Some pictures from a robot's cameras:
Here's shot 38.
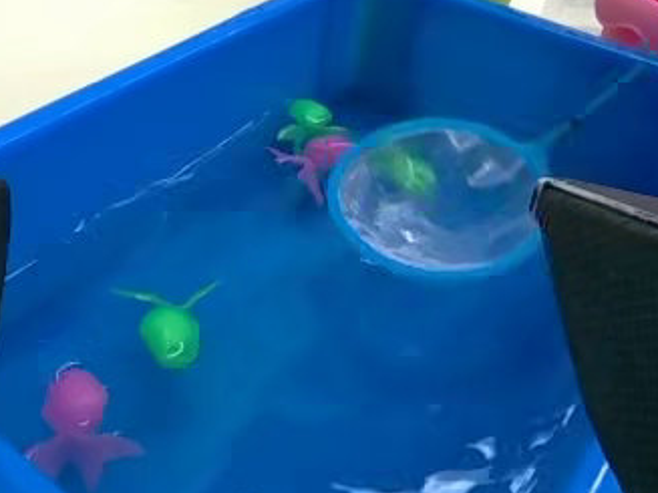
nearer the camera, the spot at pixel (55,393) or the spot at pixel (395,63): the spot at pixel (55,393)
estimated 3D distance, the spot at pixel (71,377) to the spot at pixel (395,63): 20.5cm
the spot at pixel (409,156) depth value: 32.1cm
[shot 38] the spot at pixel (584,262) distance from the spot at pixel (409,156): 23.5cm
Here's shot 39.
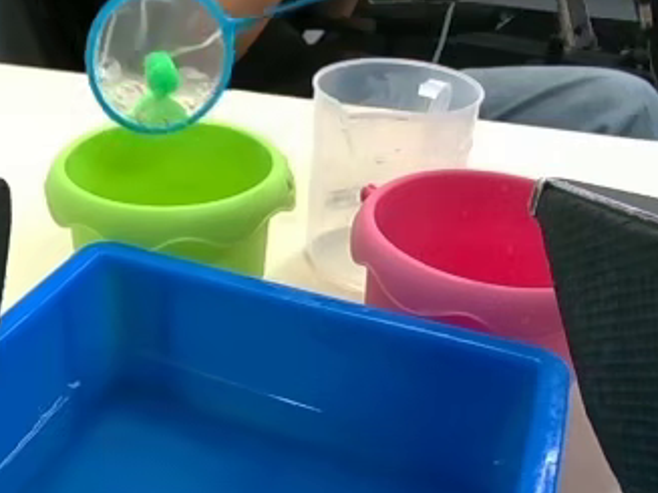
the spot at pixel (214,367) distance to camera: 31.6cm
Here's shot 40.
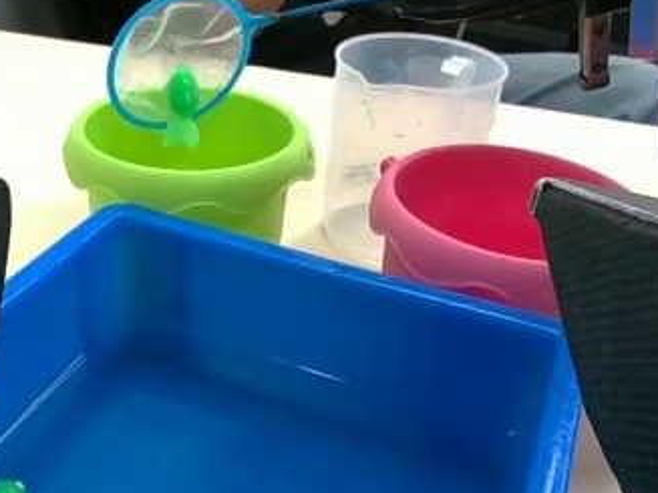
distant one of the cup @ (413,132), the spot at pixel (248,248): the cup @ (413,132)
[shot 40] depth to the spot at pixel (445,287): 30.0cm
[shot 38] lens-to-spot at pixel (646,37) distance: 30.4cm
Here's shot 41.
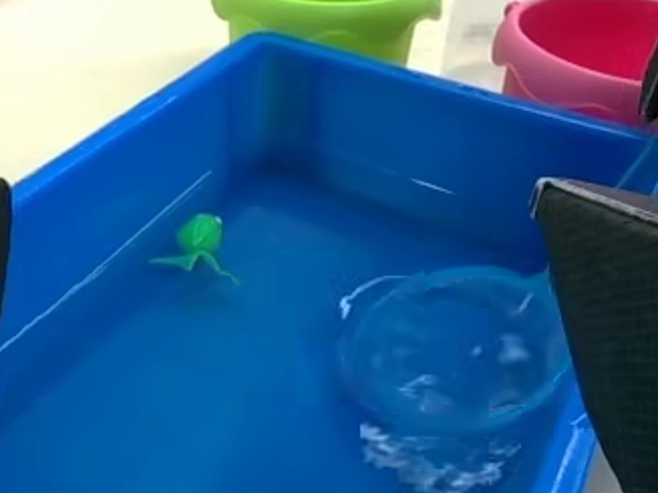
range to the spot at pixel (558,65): 29.2cm
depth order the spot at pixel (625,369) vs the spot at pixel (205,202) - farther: the spot at pixel (205,202)
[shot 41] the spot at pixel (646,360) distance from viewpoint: 7.8cm
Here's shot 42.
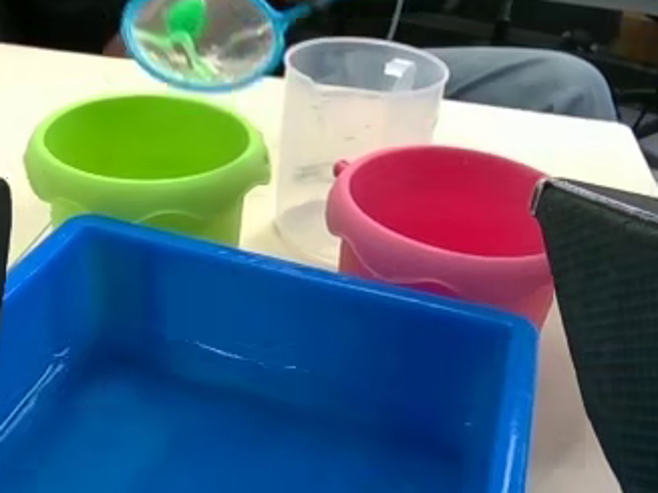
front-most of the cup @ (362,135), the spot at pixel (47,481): the spot at pixel (47,481)
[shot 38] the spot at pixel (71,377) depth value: 21.7cm
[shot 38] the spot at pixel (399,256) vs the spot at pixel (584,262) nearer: the spot at pixel (584,262)
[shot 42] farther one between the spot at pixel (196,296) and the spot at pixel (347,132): the spot at pixel (347,132)
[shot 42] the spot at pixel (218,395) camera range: 33.0cm
